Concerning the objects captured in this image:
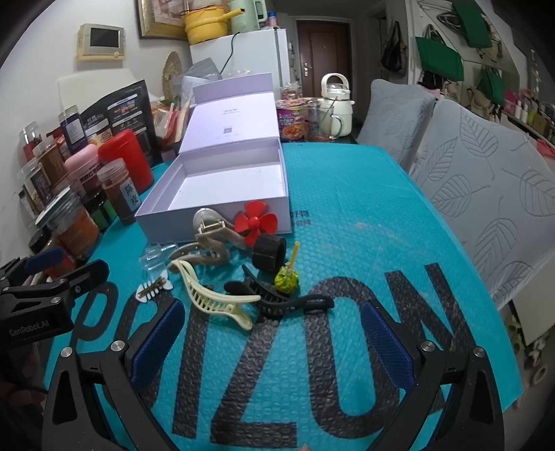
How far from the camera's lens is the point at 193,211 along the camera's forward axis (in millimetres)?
259

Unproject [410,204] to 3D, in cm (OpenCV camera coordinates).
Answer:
(23.1, -5.4, 30.2)

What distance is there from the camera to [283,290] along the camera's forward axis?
21.0 cm

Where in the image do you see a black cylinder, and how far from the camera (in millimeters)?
(269,251), 218 millimeters

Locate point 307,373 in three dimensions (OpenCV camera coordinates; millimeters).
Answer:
(31, 120, 160)

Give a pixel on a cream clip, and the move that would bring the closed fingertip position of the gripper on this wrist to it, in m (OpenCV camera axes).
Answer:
(211, 298), offset (-0.062, 0.025, 0.072)

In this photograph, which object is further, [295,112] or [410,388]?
[295,112]

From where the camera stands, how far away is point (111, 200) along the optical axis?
1.010 feet

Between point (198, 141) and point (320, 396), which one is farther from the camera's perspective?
point (198, 141)

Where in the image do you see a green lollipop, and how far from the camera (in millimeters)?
(285, 277), 205 millimeters

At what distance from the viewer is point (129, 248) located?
298 mm

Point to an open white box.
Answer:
(152, 211)

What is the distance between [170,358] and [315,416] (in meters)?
0.15

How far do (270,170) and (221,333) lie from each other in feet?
1.05

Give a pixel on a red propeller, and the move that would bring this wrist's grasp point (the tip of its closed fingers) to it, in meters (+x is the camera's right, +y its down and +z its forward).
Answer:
[256,222], offset (-0.019, -0.053, 0.114)

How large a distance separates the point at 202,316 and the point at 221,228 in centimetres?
9.9

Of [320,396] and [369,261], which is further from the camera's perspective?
[369,261]

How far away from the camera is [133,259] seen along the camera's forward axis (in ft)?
0.92

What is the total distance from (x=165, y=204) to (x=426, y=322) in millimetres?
431

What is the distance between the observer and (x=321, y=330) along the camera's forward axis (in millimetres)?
188

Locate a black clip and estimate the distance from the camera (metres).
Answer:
[284,301], 0.202 metres

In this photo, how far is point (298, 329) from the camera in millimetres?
192

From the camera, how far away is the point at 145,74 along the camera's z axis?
0.57 meters
